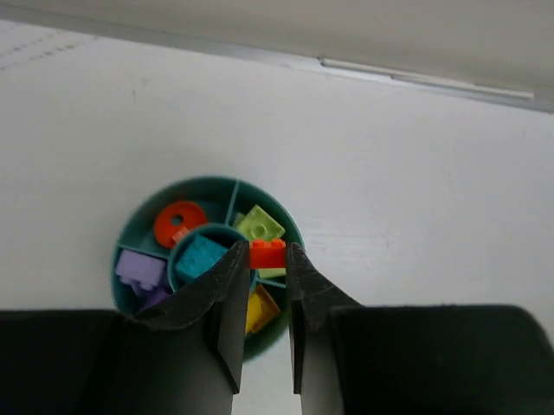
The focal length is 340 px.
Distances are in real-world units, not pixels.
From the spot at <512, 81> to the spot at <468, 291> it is thirty-one centimetres.
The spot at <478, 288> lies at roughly forty-one centimetres from the camera.
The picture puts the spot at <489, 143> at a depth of forty-five centimetres.
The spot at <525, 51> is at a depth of forty-two centimetres.
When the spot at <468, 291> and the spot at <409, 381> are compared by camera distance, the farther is the spot at <468, 291>.
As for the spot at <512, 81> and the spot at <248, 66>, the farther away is the spot at <512, 81>.
